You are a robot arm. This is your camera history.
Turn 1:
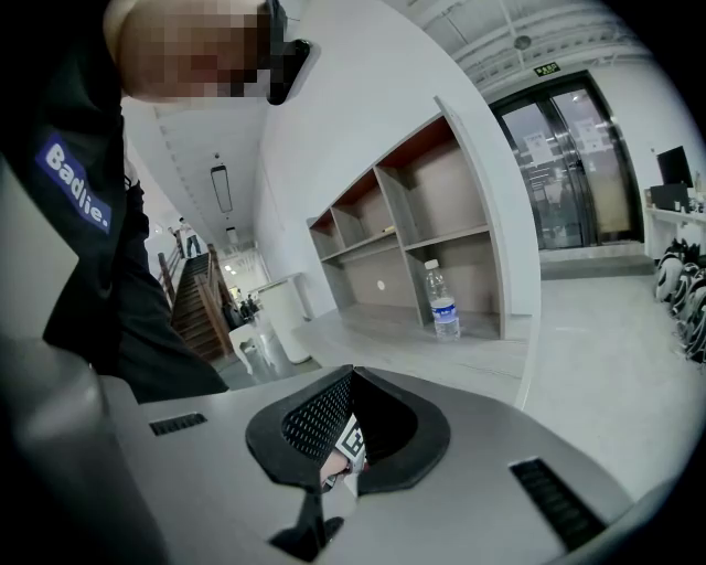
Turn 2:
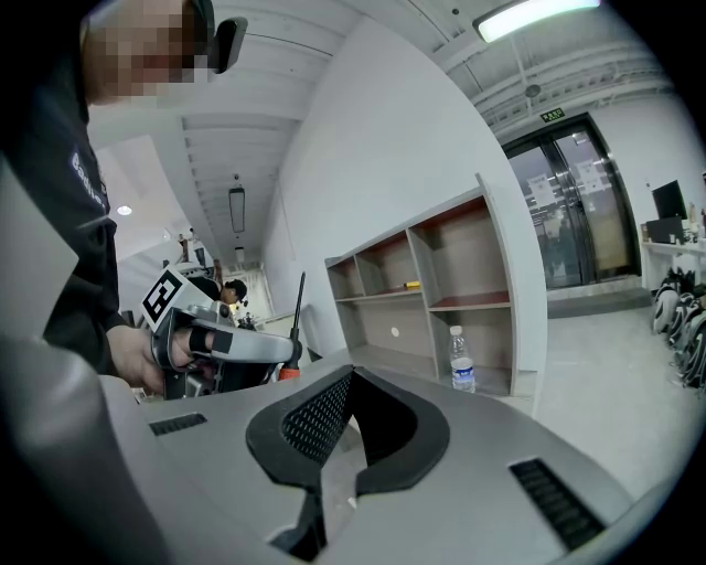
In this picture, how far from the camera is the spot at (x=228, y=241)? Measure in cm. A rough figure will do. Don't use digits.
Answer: three hundred twenty-six centimetres
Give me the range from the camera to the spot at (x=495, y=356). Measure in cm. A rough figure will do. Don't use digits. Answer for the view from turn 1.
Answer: twenty-nine centimetres
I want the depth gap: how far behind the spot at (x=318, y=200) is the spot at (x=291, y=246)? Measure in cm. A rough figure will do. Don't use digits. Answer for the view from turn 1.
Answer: seventy centimetres
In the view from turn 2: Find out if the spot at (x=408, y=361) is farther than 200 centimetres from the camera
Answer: nope
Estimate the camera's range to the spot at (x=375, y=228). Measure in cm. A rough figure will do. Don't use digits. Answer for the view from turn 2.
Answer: seventy-nine centimetres
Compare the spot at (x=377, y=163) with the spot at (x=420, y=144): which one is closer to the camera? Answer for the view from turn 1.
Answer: the spot at (x=420, y=144)
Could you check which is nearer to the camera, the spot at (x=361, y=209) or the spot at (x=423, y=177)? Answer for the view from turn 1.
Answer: the spot at (x=423, y=177)
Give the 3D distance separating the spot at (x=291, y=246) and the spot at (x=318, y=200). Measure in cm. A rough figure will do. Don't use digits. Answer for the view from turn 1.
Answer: eighty-four centimetres
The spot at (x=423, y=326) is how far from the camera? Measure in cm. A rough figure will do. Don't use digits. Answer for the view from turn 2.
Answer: sixty-seven centimetres
